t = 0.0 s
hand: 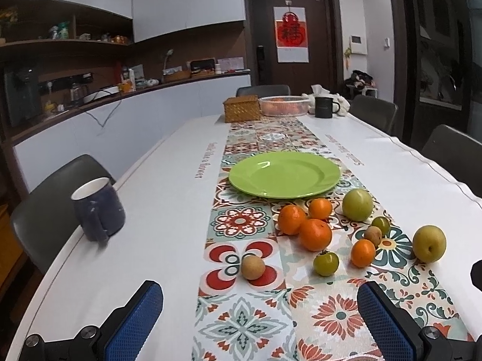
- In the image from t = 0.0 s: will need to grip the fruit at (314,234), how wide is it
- Close to 42 millimeters.
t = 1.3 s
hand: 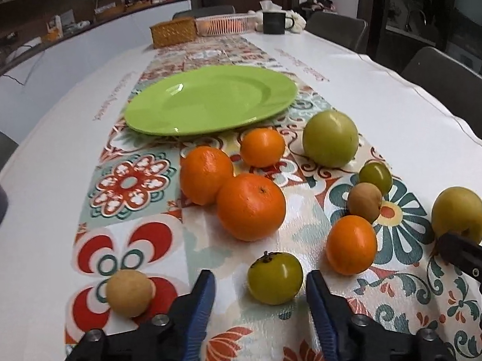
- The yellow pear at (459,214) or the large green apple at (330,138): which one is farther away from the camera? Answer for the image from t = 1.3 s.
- The large green apple is farther.
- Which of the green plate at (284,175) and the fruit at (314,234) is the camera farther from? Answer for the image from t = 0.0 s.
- I'd go with the green plate.
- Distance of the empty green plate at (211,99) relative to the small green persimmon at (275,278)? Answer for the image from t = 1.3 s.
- That's roughly 251 millimeters.
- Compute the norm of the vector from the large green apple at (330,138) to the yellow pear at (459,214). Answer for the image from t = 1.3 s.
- Just about 113 millimeters.
